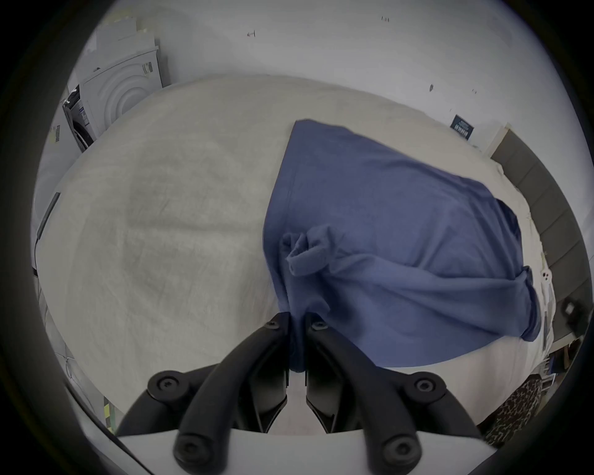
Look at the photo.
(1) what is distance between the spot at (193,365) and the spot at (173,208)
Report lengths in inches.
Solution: 6.3
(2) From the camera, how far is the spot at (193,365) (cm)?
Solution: 9.7
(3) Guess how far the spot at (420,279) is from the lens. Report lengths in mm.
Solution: 140
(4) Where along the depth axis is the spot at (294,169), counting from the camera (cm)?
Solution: 20.4
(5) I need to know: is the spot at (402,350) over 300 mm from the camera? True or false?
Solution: false
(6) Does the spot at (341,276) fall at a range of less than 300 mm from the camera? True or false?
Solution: true
